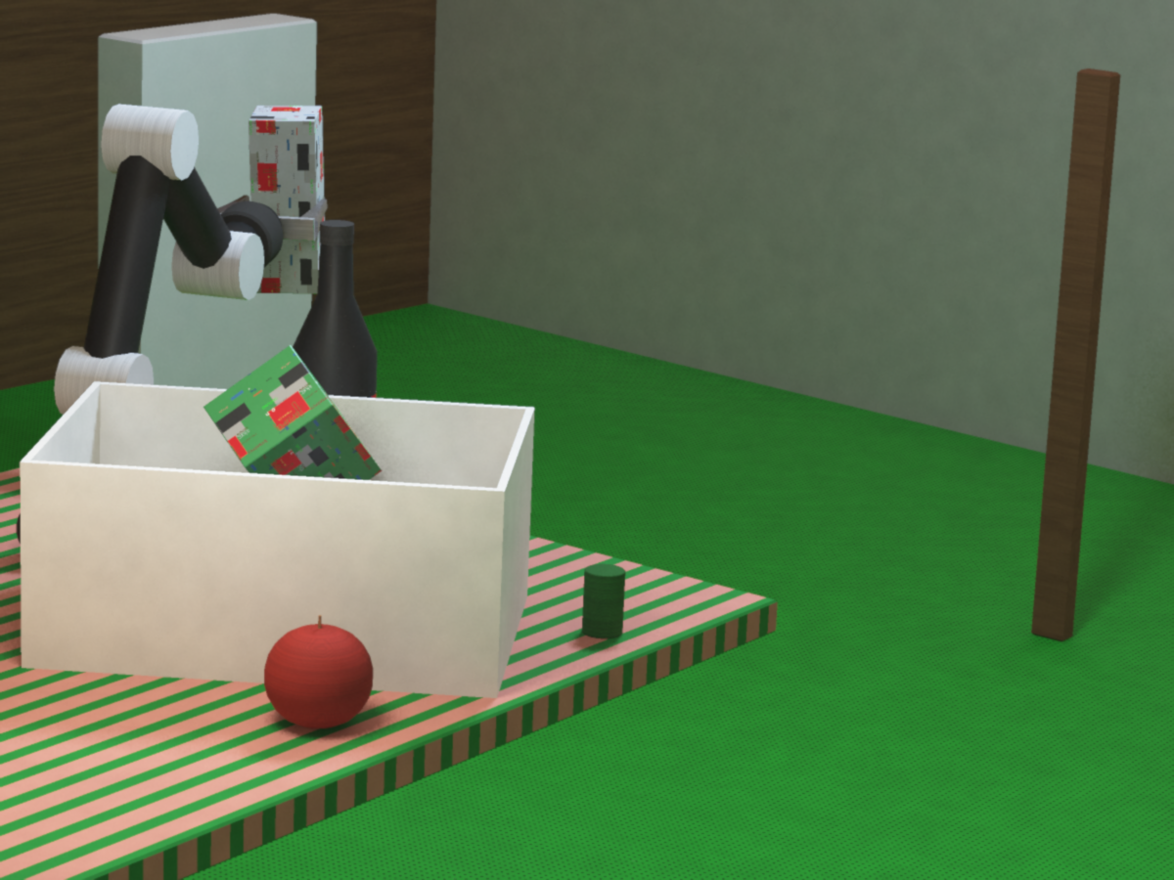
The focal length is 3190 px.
How far away does the box at (x=288, y=187) sit from the point where this was shot? -> 3.40 m.
How much distance lies between the box at (x=288, y=187) and the cylinder at (x=603, y=600), point to point? -> 0.91 m.
Depth reading at the cylinder at (x=603, y=600)? -> 2.65 m.
For this image, determine the depth of pixel (x=0, y=515). -> 2.93 m.
pixel (x=115, y=208) vs pixel (x=376, y=609), which is further away -> Pixel (x=115, y=208).
Which one is more distant from the lens: pixel (x=277, y=581) or pixel (x=359, y=187)? -> Pixel (x=359, y=187).
